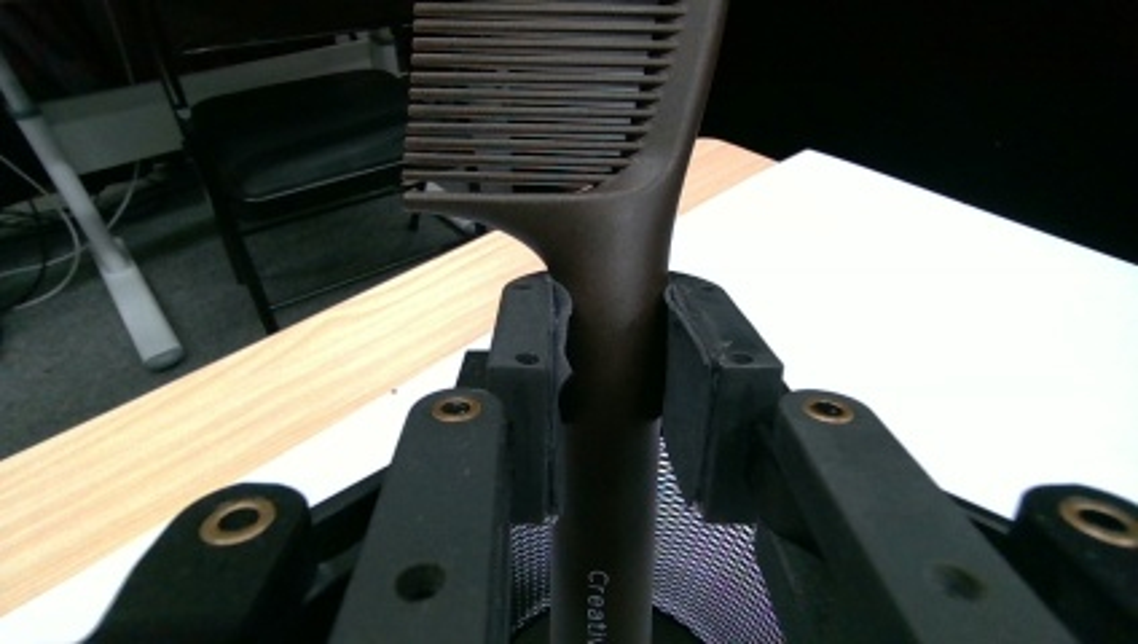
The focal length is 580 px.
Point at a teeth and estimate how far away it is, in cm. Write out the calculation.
Position in the image: (538, 73)
Opposite edges: (411, 95), (658, 95)
Size in pixels = 658 - 411 = 247 px
Real size ~ 4.2 cm
Depth = focal length * real size / size in pixels = 580 * 4.2 / 247 = 9.9 cm
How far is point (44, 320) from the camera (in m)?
1.221
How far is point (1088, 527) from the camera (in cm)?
6.0
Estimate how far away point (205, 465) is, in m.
0.259
